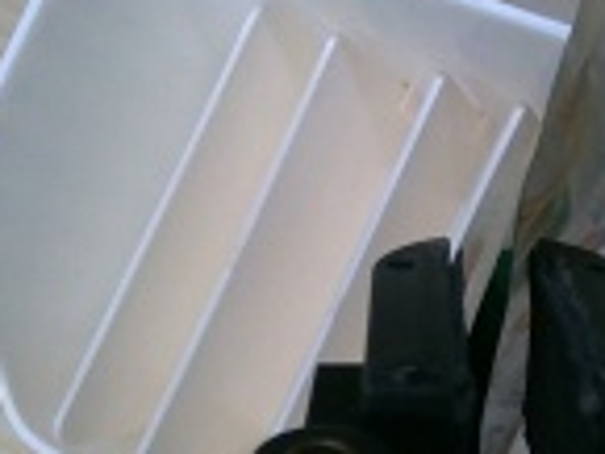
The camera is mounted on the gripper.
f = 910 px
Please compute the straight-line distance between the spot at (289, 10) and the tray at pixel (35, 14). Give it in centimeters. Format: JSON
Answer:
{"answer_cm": 6.2}
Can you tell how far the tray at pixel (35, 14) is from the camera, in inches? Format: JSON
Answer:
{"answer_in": 9.0}
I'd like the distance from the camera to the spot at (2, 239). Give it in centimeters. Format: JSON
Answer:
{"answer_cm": 24.3}
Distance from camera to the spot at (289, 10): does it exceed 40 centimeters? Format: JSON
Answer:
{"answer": false}
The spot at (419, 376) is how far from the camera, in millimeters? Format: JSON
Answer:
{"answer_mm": 78}
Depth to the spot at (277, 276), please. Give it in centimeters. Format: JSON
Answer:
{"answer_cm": 26.2}
